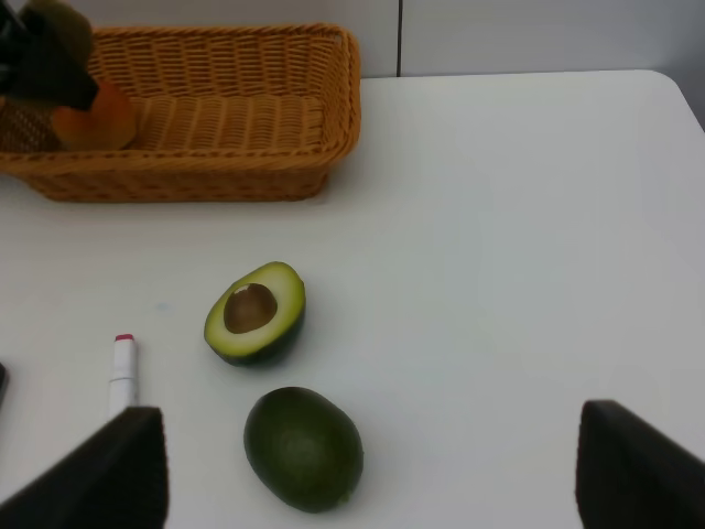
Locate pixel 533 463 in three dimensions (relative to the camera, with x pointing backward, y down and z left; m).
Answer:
(-0.411, 0.120, -0.109)

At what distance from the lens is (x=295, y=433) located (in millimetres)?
363

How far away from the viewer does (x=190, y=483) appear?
15.75 inches

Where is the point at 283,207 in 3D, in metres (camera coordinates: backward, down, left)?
(-0.556, -0.048, 0.059)

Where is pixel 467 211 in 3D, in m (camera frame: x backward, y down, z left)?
(-0.554, -0.045, -0.093)

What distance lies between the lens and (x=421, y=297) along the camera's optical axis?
0.49 meters

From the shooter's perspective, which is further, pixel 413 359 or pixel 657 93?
pixel 657 93

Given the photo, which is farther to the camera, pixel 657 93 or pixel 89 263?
pixel 657 93

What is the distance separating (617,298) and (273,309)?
0.828 feet

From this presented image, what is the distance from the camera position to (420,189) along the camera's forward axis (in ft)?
1.88

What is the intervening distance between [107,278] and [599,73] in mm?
512

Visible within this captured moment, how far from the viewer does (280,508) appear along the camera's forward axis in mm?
391

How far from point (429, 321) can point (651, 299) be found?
0.17 m

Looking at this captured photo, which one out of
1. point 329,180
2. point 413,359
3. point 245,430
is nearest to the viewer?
point 245,430

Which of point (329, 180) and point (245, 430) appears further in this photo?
point (329, 180)

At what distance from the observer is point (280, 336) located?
0.43 metres

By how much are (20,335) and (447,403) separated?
29.6 cm

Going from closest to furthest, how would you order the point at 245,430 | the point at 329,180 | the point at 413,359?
1. the point at 245,430
2. the point at 413,359
3. the point at 329,180

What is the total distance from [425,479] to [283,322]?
0.13 meters

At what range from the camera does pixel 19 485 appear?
1.309ft

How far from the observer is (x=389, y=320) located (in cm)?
48.0

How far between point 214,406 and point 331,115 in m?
0.29

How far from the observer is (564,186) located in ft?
1.88
